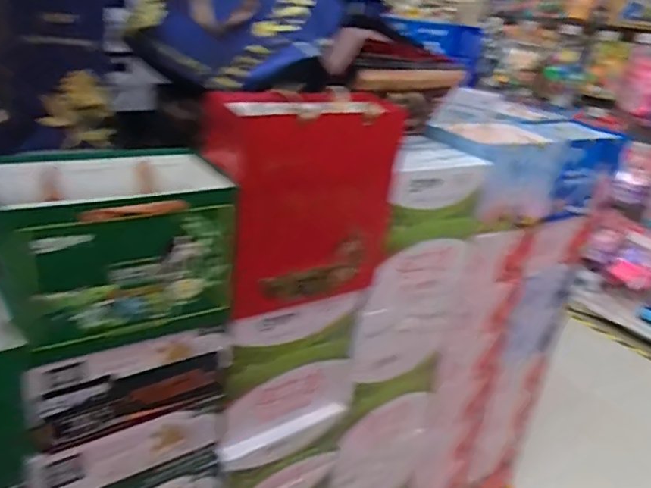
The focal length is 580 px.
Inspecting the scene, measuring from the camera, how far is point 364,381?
1.140m

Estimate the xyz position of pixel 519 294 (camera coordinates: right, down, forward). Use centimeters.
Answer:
(48.9, 12.7, 142.8)

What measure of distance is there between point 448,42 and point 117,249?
3.943ft

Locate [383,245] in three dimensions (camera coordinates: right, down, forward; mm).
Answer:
(102, 2, 1006)

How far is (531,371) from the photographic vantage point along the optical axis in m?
1.620

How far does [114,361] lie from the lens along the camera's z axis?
0.784m

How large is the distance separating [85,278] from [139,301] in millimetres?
80

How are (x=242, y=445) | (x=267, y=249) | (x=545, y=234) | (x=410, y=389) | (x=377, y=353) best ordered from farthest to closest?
(x=545, y=234) > (x=410, y=389) > (x=377, y=353) > (x=242, y=445) > (x=267, y=249)

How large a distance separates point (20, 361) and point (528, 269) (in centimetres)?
112.0

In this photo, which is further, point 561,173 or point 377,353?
point 561,173

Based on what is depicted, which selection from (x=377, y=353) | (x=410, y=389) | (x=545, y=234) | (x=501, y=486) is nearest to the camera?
(x=377, y=353)

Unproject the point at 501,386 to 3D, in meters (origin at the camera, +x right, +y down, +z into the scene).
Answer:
(0.482, 0.391, 1.554)

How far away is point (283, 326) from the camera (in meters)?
0.946

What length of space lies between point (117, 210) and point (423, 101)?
64.9cm

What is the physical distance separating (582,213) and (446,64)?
0.579 m

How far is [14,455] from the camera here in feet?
2.342

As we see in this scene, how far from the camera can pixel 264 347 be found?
942 mm

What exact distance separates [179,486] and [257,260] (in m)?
0.410

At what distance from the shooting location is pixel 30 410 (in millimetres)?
730

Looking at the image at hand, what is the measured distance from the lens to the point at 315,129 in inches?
32.17

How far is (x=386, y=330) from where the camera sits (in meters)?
1.121

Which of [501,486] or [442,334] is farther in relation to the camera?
[501,486]

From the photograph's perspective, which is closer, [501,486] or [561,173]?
[561,173]
